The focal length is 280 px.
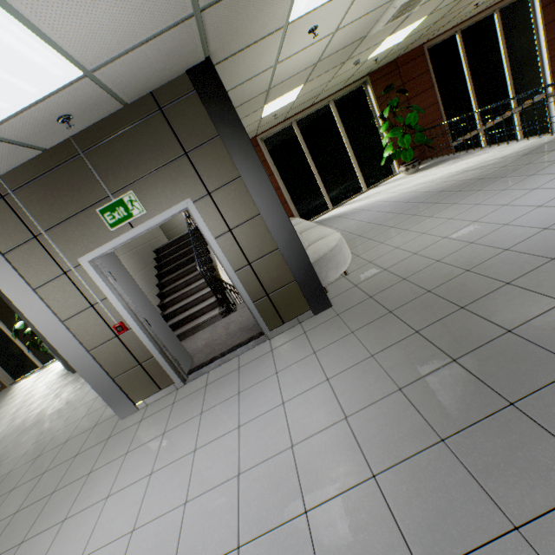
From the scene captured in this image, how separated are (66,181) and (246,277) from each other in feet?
7.59

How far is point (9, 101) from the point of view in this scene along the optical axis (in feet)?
6.79

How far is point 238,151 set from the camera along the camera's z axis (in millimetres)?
3234

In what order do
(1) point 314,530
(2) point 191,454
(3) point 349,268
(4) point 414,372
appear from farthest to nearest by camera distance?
1. (3) point 349,268
2. (2) point 191,454
3. (4) point 414,372
4. (1) point 314,530

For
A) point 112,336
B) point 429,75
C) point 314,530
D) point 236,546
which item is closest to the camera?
point 314,530

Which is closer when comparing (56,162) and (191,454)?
(191,454)

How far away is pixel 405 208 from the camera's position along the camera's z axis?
617 centimetres

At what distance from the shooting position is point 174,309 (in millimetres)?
6027

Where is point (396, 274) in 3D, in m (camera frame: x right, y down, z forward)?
(1.66, -0.04, 3.87)

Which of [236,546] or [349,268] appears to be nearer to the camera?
[236,546]

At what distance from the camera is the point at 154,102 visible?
3020mm

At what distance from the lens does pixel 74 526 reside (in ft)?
8.71

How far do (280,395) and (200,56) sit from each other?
3.58m

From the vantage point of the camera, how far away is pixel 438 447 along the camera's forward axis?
177cm

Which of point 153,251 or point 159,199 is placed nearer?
point 159,199

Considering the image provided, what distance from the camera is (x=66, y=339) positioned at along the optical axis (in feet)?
11.7

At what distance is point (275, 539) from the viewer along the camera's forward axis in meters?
1.75

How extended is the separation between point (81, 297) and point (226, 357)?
2050mm

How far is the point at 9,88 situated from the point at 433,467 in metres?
3.78

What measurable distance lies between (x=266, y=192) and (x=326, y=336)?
1901mm

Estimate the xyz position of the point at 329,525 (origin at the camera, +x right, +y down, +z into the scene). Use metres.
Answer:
(0.31, 1.50, 1.68)

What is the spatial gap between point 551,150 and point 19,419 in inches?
480

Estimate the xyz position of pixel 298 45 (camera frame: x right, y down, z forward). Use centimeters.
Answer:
(30, -323, 387)
